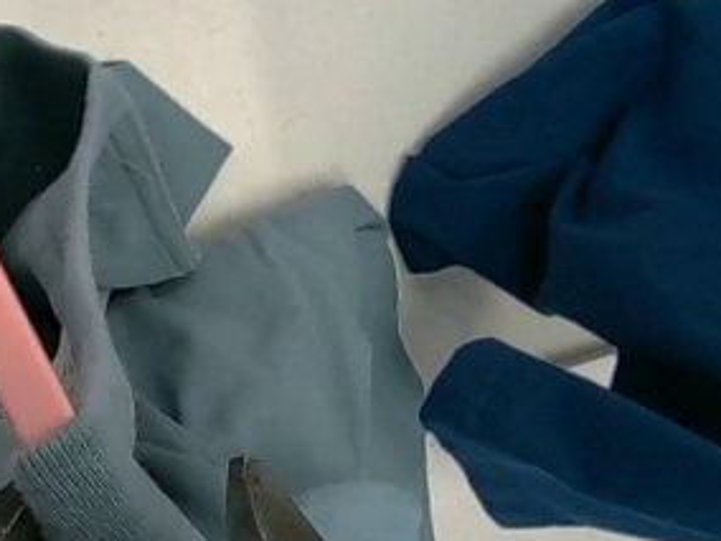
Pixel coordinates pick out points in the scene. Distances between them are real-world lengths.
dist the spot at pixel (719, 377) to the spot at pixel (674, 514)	0.053 m.
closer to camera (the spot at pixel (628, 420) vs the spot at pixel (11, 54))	The spot at pixel (11, 54).
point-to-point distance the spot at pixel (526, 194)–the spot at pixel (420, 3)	0.111 m.
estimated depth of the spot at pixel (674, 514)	0.344 m.
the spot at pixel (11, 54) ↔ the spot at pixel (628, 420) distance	0.238 m.
